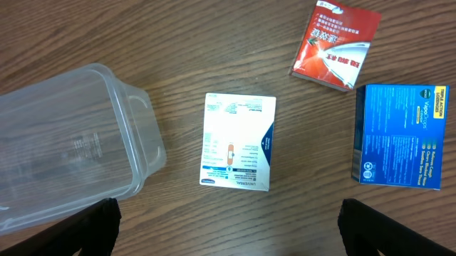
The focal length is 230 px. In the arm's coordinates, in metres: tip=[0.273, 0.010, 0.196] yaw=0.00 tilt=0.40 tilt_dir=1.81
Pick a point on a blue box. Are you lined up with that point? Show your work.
Blue box: at (401, 109)
Going straight down, the gripper lands at: (241, 152)
Error right in the picture ~ 0.174 m
Error up in the picture ~ 0.049 m
Picture right, in the arm's axes = (cos(yaw), sin(yaw)) = (cos(0.00), sin(0.00)) = (1.000, 0.000)
Picture up, in the arm's axes = (-sin(yaw), cos(yaw)) = (0.000, 1.000)
Move = error right * picture right + error up * picture up = 0.174 * (1.000, 0.000) + 0.049 * (0.000, 1.000) = (0.174, 0.049) m
Goal = tip + move = (0.273, 0.010) + (0.174, 0.049) = (0.447, 0.059) m
Length of the move = sqrt(0.174**2 + 0.049**2) = 0.181 m
Lined up (within 0.02 m)? 0.181 >= 0.02, so no
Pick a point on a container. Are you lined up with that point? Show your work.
Container: at (83, 153)
Going straight down, the gripper lands at: (241, 152)
Error right in the picture ~ -0.229 m
Error up in the picture ~ -0.012 m
Picture right, in the arm's axes = (cos(yaw), sin(yaw)) = (cos(0.00), sin(0.00)) = (1.000, 0.000)
Picture up, in the arm's axes = (-sin(yaw), cos(yaw)) = (0.000, 1.000)
Move = error right * picture right + error up * picture up = -0.229 * (1.000, 0.000) + (-0.012) * (0.000, 1.000) = (-0.229, -0.012) m
Goal = tip + move = (0.273, 0.010) + (-0.229, -0.012) = (0.044, -0.002) m
Length of the move = sqrt((-0.229)**2 + (-0.012)**2) = 0.229 m
Lined up (within 0.02 m)? 0.229 >= 0.02, so no
